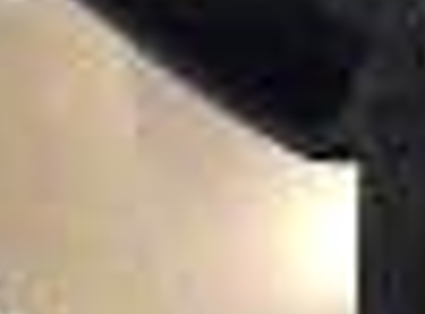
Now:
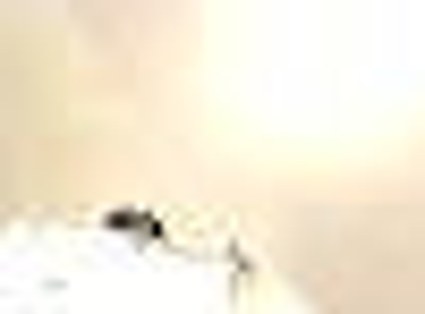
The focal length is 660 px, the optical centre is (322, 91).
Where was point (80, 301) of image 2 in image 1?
out of view
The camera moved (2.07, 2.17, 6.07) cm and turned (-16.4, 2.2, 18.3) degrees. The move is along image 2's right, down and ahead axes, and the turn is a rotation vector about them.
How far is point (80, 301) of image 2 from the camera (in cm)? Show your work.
Match in image 1: out of view, so can't triangulate
Depth ≈ 44.2 cm
